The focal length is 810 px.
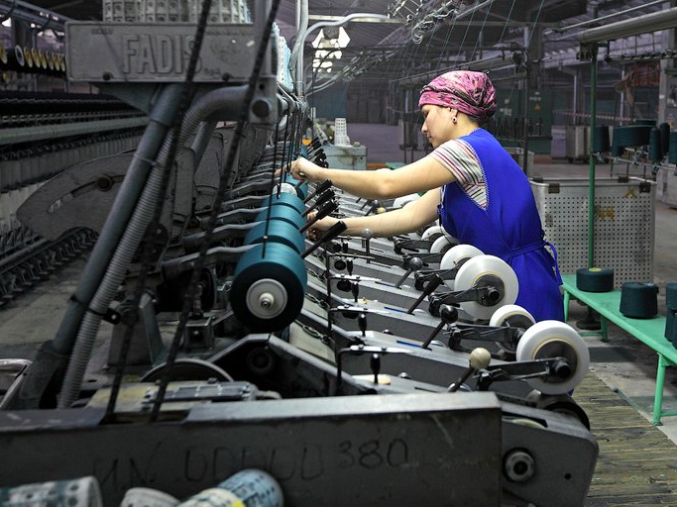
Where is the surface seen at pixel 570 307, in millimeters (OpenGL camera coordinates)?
(1778, -414, -6234)

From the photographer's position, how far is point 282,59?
3279mm

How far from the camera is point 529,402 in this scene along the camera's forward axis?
181 cm

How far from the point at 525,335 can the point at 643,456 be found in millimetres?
1290

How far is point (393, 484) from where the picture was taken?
124 centimetres

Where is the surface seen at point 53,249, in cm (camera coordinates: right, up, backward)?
(-276, 4, -790)

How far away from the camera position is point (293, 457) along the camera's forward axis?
122 cm

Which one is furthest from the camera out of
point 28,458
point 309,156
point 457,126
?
point 309,156

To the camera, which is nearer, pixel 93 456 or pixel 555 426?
pixel 93 456

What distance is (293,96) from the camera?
4029 millimetres

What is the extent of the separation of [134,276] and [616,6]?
1496 cm

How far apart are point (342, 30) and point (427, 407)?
23.9 feet

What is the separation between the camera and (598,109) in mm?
31044

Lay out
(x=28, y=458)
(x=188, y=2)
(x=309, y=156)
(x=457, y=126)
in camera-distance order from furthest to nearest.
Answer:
1. (x=309, y=156)
2. (x=457, y=126)
3. (x=188, y=2)
4. (x=28, y=458)

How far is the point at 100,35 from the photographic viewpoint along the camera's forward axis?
55.1 inches

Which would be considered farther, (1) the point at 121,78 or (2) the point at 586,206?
(2) the point at 586,206

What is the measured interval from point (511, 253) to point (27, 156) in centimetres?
553

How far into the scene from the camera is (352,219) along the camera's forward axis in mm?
3162

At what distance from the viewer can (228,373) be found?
1.77m

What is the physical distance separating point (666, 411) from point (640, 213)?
2212mm

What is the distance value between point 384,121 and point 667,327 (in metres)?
35.5

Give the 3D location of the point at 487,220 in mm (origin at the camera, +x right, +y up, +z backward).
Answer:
(491, 110, -2690)

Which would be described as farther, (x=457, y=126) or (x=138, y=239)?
(x=457, y=126)
